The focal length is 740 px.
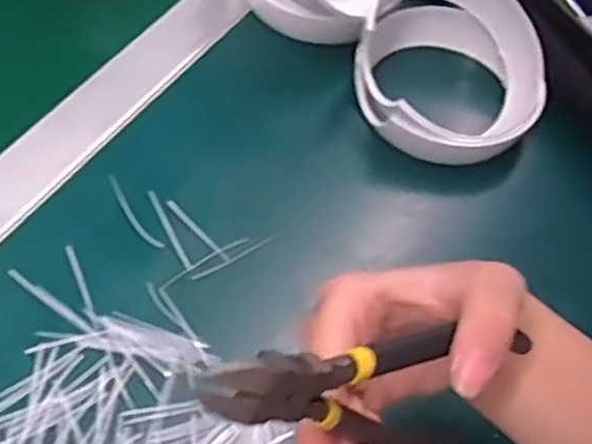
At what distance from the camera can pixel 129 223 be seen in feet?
1.346

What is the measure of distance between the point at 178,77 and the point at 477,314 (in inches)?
11.60

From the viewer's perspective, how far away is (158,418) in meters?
0.347

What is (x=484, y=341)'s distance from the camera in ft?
0.764

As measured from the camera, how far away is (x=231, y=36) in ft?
1.680

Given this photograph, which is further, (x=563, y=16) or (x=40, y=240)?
(x=563, y=16)

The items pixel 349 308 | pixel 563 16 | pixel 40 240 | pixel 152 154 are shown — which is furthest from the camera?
pixel 563 16

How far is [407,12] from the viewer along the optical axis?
0.509m

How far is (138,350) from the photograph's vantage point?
36.5cm

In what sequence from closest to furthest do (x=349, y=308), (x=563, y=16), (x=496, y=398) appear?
(x=349, y=308) → (x=496, y=398) → (x=563, y=16)

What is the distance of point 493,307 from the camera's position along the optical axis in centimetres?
23.6

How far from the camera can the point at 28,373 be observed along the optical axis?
0.355 metres

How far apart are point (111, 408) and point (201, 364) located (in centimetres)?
4.7

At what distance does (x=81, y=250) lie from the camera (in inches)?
15.60

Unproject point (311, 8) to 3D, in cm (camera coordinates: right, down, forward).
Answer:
(0.9, -12.9, 46.4)

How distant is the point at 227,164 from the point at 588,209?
9.59 inches

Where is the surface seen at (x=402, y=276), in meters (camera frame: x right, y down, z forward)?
(0.038, 0.020, 0.269)

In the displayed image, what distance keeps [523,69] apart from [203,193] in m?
0.223

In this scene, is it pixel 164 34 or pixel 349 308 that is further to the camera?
pixel 164 34

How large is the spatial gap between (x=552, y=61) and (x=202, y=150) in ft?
0.750

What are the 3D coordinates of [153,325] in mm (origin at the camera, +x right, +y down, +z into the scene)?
(-72, 53, 374)

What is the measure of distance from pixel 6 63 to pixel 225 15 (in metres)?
0.204
